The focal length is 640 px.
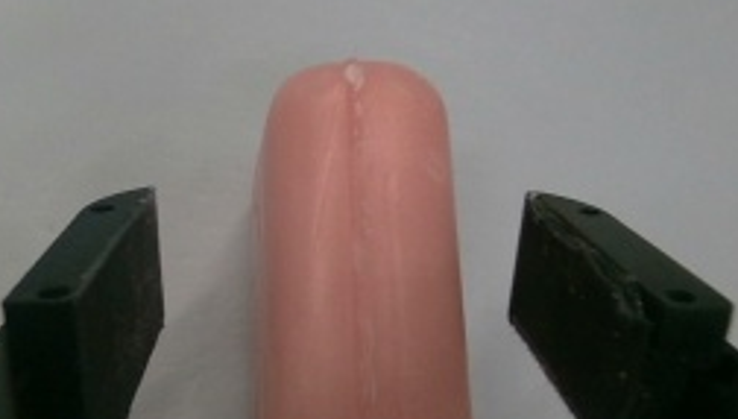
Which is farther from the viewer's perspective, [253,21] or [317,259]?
[253,21]

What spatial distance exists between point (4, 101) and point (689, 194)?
0.17 meters

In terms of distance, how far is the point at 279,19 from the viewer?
15.9 centimetres

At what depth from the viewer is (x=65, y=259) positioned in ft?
0.25

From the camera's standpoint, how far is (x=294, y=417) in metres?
0.08

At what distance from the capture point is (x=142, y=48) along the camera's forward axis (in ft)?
0.49

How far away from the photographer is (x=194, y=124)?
0.14 m

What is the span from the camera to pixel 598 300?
87mm

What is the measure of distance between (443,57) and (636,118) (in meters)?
0.05

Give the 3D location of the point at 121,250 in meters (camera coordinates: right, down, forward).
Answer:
(-0.034, 0.006, 0.084)

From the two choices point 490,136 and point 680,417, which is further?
point 490,136

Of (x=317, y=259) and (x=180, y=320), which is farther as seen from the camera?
(x=180, y=320)

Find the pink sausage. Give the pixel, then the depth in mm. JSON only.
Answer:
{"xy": [358, 341], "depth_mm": 84}

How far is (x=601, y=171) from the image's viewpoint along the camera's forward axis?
0.16 meters

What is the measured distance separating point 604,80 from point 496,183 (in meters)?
0.04

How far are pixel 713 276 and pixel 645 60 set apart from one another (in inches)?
2.33

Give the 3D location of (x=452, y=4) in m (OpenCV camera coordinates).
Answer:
(0.021, -0.053, 0.172)

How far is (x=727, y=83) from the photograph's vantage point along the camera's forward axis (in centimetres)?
18.2
